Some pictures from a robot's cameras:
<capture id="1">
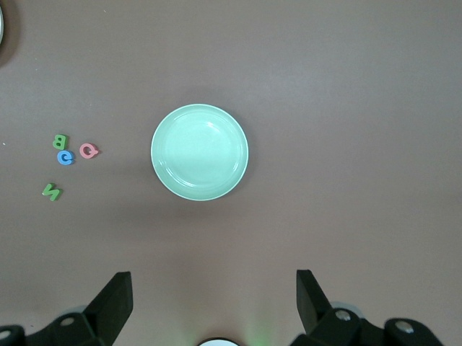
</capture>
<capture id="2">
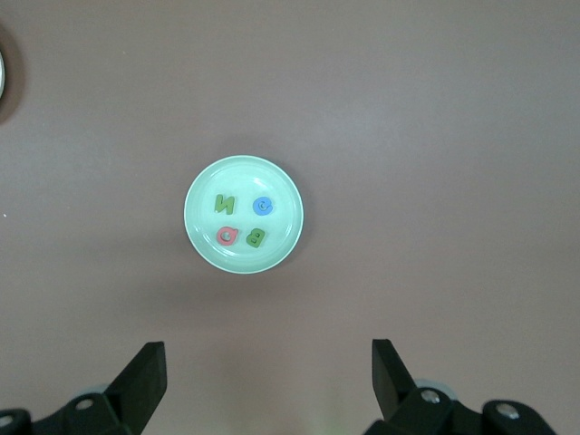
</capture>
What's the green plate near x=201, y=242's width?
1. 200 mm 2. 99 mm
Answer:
1
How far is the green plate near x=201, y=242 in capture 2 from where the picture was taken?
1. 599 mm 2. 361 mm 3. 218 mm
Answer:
1
